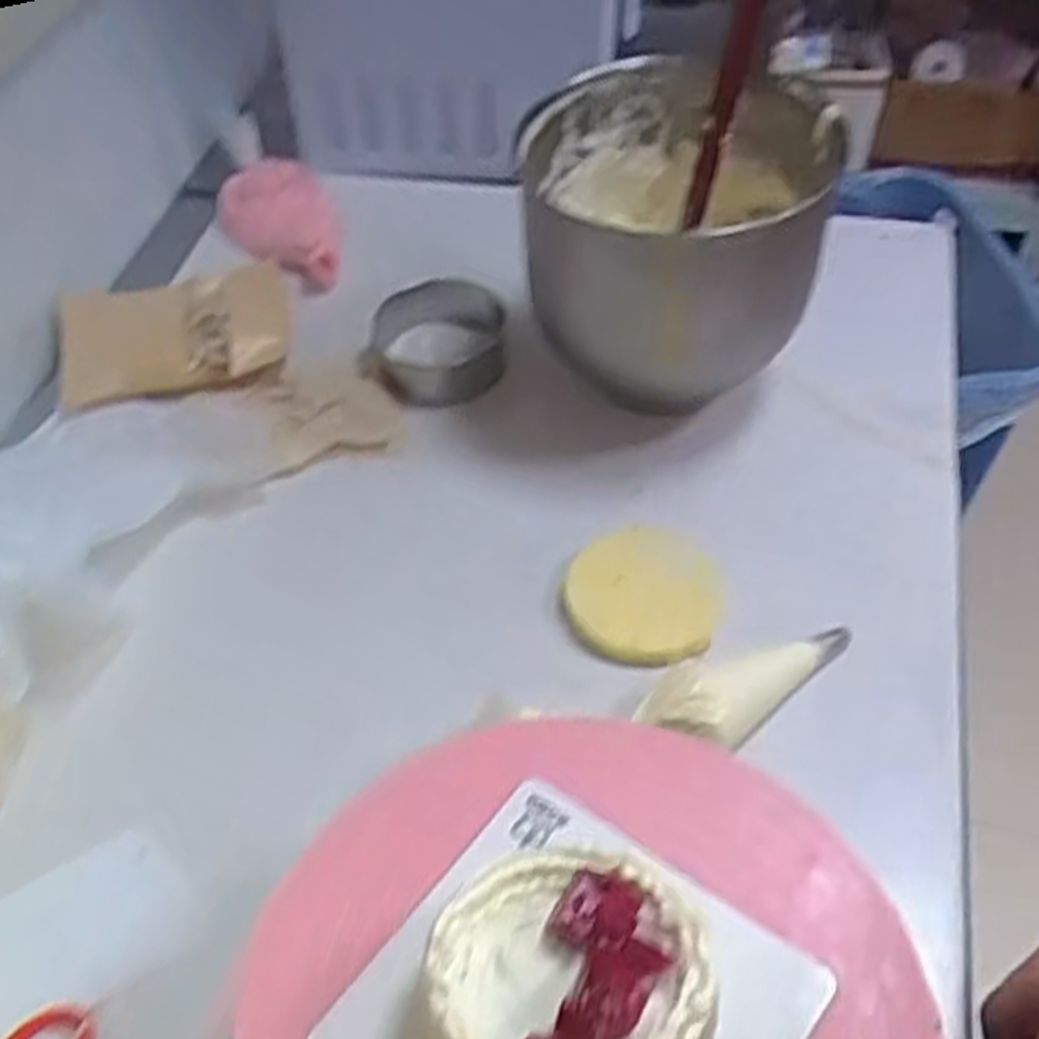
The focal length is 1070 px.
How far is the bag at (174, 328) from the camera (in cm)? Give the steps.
Endpoints: (58, 358), (292, 315)
Physical span: about 21.0 cm
Apparent span = sqrt((292 - 58)^2 + (358 - 315)^2) = 238 px
Distance = focal length * physical span / apparent span = 1070 * 21.0 / 238 = 94.4 cm
